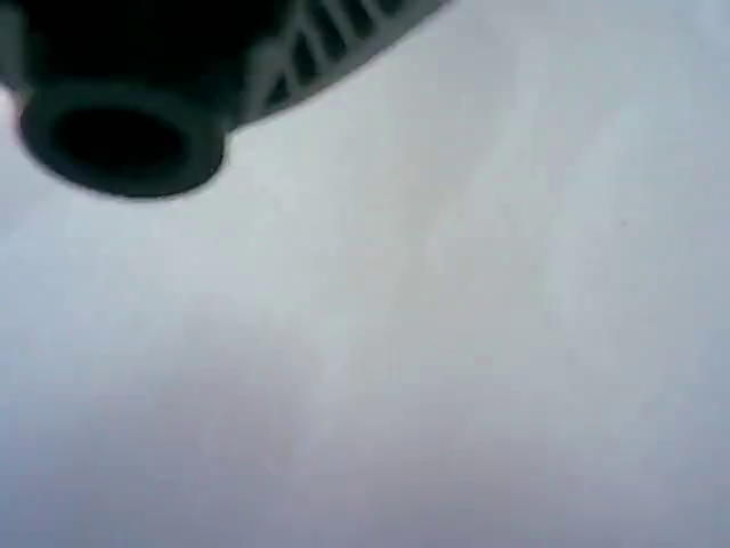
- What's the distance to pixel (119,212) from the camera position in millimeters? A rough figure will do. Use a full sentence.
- The depth at pixel (119,212) is 194 millimetres.
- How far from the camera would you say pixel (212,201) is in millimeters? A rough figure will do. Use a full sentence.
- From where the picture was taken, pixel (212,201) is about 191 millimetres away.
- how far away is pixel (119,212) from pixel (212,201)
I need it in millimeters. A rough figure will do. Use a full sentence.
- The 3D distance between pixel (212,201) and pixel (119,212) comes to 36 millimetres.
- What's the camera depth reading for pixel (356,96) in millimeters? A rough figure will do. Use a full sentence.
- The distance from the camera to pixel (356,96) comes out to 177 millimetres.
